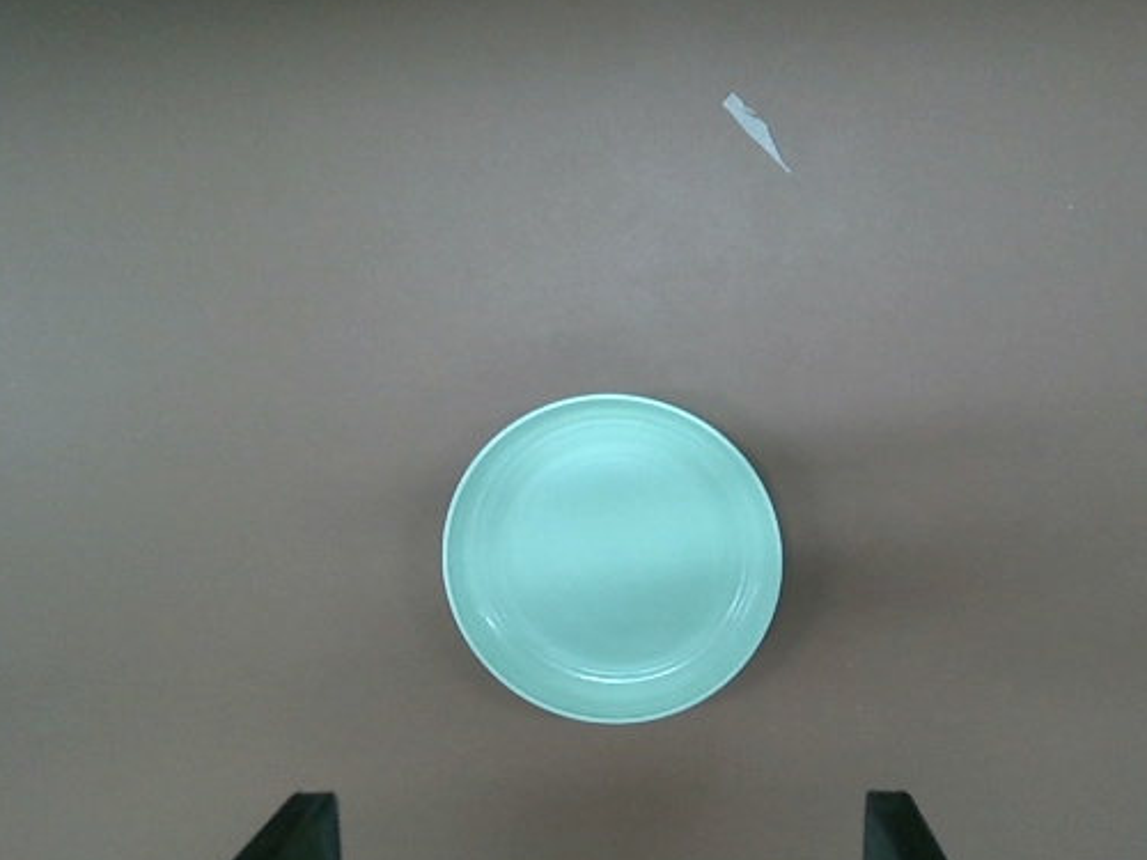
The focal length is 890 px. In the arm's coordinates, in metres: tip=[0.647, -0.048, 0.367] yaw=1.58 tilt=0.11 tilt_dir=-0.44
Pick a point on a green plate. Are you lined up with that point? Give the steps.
Green plate: at (611, 528)
Going straight down, the gripper lands at: (673, 463)
Offset right in the picture ≈ -0.038 m
Offset up in the picture ≈ -0.040 m
Picture right, in the arm's axes = (cos(yaw), sin(yaw)) = (cos(1.58), sin(1.58)) = (-0.009, 1.000)
Picture up, in the arm's axes = (-sin(yaw), cos(yaw)) = (-1.000, -0.009)
Move = offset right × picture right + offset up × picture up = -0.038 × (-0.009, 1.000) + (-0.040) × (-1.000, -0.009) = (0.040, -0.038) m
Goal = tip + move = (0.647, -0.048) + (0.040, -0.038) = (0.687, -0.086) m
Length of the move = √(0.040² + (-0.038)²) = 0.055 m
Lined up (within 0.02 m)? 0.055 ≥ 0.02, so no
